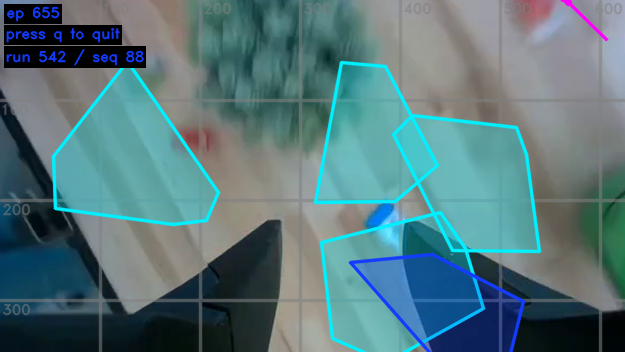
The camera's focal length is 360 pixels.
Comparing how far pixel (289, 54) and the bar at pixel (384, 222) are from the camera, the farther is the bar at pixel (384, 222).
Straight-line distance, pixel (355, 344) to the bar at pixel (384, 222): 149 mm.
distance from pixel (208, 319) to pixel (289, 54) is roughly 209 mm
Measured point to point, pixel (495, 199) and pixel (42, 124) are 525 mm apart.
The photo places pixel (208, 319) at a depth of 55 mm.
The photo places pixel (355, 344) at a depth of 398 mm.
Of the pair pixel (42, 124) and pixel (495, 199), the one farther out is pixel (42, 124).
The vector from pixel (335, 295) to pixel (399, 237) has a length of 101 mm.
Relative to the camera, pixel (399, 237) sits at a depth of 356 mm.
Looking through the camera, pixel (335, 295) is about 395 mm away.
